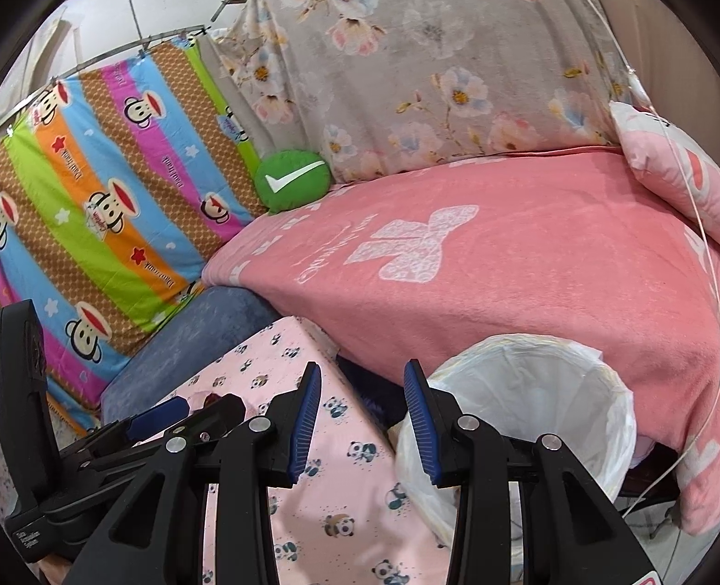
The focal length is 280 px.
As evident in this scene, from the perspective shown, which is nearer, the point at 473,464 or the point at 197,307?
the point at 473,464

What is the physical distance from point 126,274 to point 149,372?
37.8 cm

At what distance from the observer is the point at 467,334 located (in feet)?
1.19

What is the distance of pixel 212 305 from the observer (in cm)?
85.6

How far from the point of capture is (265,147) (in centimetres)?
117.2

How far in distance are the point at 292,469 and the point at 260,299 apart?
823 millimetres

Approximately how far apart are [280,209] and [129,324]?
2.655ft

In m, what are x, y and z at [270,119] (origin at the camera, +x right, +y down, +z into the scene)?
(-0.400, -0.774, 1.056)

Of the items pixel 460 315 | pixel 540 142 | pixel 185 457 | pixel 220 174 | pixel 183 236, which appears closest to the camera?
pixel 185 457

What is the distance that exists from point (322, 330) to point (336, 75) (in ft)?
2.88

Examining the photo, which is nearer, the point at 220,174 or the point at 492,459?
the point at 492,459

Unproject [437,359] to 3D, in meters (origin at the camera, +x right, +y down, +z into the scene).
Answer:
(0.122, 0.104, 0.427)

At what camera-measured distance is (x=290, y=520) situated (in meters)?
0.23

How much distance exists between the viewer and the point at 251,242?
39.94 inches

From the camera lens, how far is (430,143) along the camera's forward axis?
0.86 meters

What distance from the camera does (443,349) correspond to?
41.1 centimetres

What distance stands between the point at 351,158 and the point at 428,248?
773mm

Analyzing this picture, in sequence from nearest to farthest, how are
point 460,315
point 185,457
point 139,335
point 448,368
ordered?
1. point 185,457
2. point 448,368
3. point 460,315
4. point 139,335

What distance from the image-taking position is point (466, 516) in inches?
1.84

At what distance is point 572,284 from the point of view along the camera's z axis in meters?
0.29

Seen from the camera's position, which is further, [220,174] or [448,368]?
[220,174]

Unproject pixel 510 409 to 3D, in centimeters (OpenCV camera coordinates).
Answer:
(22.1, 17.0, 34.8)

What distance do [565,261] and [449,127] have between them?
66.6cm
